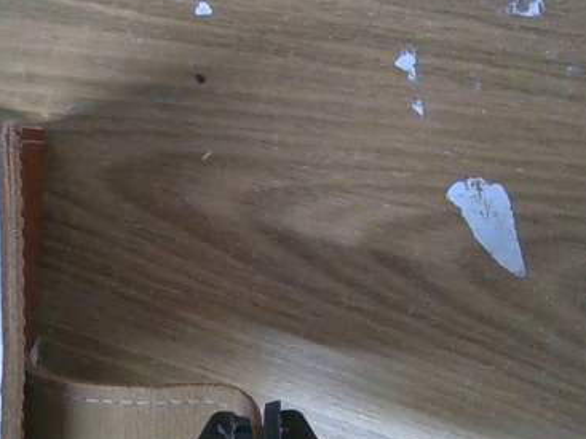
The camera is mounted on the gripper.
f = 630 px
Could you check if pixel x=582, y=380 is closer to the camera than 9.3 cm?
Nope
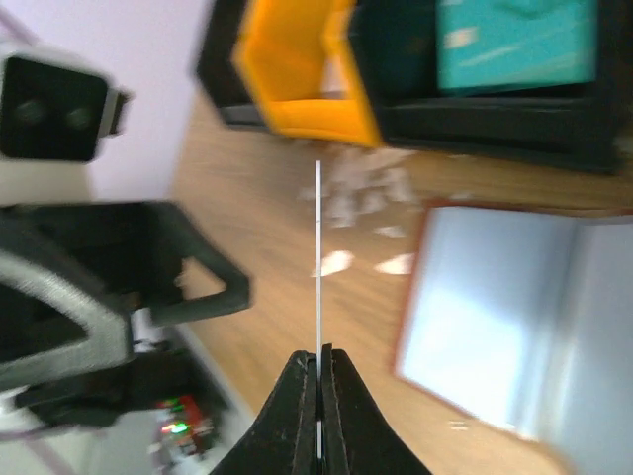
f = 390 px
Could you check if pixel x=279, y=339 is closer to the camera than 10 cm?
Nope
